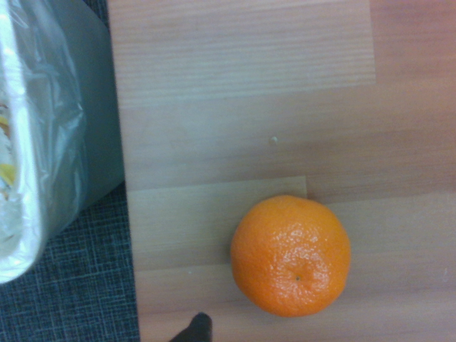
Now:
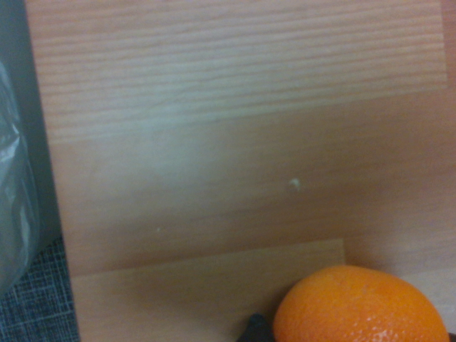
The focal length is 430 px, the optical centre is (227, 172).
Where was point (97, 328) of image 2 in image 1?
[143, 227]
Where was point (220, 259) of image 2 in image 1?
[223, 188]
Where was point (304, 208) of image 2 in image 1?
[279, 158]
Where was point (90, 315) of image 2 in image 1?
[140, 219]
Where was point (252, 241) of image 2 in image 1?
[244, 177]
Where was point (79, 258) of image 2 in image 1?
[135, 182]
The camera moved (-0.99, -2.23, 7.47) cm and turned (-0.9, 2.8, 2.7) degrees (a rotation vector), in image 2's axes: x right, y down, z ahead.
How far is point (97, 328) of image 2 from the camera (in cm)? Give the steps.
Same point in image 1: (143, 227)
Lens distortion: small
With the camera's turn undone = (143, 227) rotated by (0.9, -2.8, -2.7) degrees = (124, 225)
Disparity in y = 225 - 328 = -103 px
Pixels from centre = 225 - 172 = 53 px
Depth = (focal length * move down - pixels from centre * move ahead) / disparity = (430 * (-2.23) - 53 * 7.47) / (-103) = (-958.9 - 395.91) / (-103) = -1354.81 / (-103) = 13.2 cm
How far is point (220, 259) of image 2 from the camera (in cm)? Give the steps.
Same point in image 1: (223, 188)
Lens distortion: small
With the camera's turn undone = (223, 188) rotated by (0.9, -2.8, -2.7) degrees = (203, 182)
Disparity in y = 182 - 259 = -77 px
Pixels from centre = 182 - 172 = 10 px
Depth = (focal length * move down - pixels from centre * move ahead) / disparity = (430 * (-2.23) - 10 * 7.47) / (-77) = (-958.9 - 74.7) / (-77) = -1033.6 / (-77) = 13.4 cm
